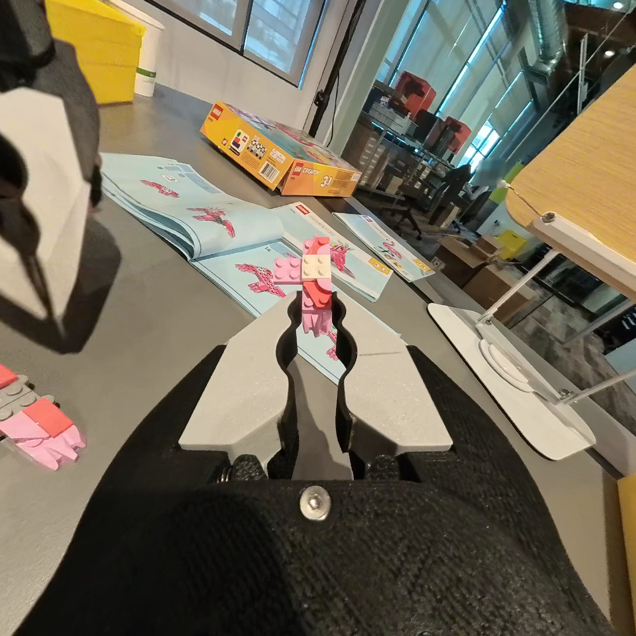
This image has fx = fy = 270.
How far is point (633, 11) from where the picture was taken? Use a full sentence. Seen from the camera, point (633, 11) lies at a depth of 319 cm.
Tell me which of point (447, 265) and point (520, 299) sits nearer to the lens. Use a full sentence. Checking point (447, 265) against point (520, 299), the one with less depth is point (520, 299).
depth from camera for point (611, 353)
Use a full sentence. Measured from the camera, point (611, 353) is 348 cm away.
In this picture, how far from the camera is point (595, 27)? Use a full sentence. From where the picture was taken, point (595, 27) is about 359 cm away.
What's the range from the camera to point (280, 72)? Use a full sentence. The scene depth at point (280, 72) is 278 cm.
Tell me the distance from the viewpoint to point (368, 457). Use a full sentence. The estimated depth of point (368, 457) from the camera is 7 cm.
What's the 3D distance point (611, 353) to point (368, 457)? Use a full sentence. The actual distance between point (611, 353) and point (368, 457) is close to 514 cm.
